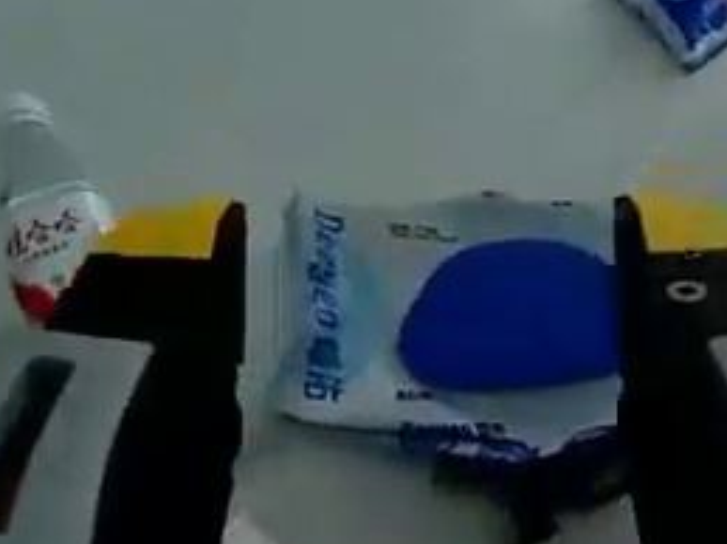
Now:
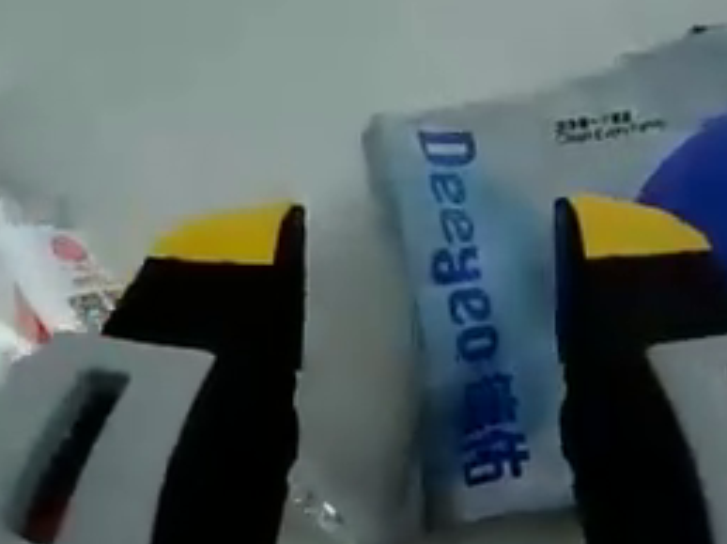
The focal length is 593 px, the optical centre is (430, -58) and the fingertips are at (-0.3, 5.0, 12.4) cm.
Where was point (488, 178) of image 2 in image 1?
[347, 243]
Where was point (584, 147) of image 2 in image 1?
[405, 241]
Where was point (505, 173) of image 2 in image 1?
[357, 243]
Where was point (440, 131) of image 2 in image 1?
[327, 212]
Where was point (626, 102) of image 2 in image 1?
[435, 223]
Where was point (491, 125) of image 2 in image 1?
[355, 217]
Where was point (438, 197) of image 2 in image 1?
[318, 241]
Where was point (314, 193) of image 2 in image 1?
[253, 204]
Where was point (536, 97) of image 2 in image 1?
[383, 208]
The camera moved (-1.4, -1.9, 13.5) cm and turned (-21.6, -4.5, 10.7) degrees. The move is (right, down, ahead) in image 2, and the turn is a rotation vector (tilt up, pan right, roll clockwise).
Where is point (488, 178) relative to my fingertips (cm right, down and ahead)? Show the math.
In image 1: (347, 243)
Lens distortion: too large to triangulate
Estimated depth ~ 13.6 cm
Right of the camera ~ 1.4 cm
Down from the camera ~ 5.7 cm
Offset = (right, down, depth) - fingertips = (1.4, 5.7, 13.6) - (-0.3, 5.0, 12.4) = (1.7, 0.7, 1.2) cm
Between the fingers? maybe
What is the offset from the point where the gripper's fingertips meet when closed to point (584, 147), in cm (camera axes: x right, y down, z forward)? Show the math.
In image 1: (405, 241)
Lens distortion: too large to triangulate
Estimated depth ~ 14.3 cm
Right of the camera ~ 4.0 cm
Down from the camera ~ 5.3 cm
Offset = (right, down, depth) - fingertips = (4.0, 5.3, 14.3) - (-0.3, 5.0, 12.4) = (4.3, 0.3, 1.9) cm
Between the fingers? no
